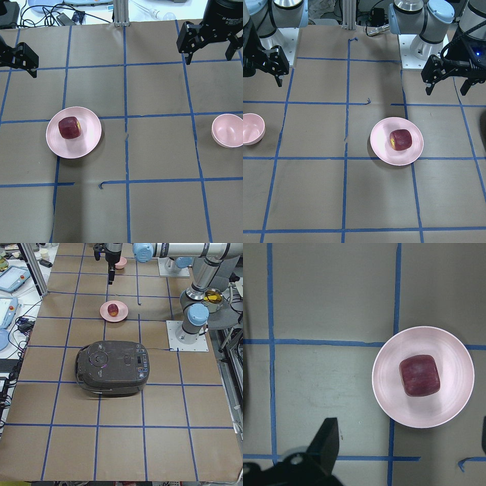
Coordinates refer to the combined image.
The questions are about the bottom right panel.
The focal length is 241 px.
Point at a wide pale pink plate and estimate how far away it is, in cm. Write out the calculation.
Location: (455, 392)
Edges: (372, 377), (474, 377)
Apparent size = 474 - 372 = 102 px
Physical size ≈ 19.4 cm
Depth = focal length · physical size / apparent size = 241 · 19.4 / 102 = 45.8 cm
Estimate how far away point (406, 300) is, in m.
0.459
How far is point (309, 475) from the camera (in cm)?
8.8
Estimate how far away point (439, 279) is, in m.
0.456
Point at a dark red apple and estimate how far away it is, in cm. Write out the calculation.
Location: (419, 375)
Edges: (414, 355), (424, 395)
Apparent size = √((424 - 414)² + (395 - 355)²) = 41 px
Physical size ≈ 7.0 cm
Depth = focal length · physical size / apparent size = 241 · 7.0 / 41 = 41.1 cm
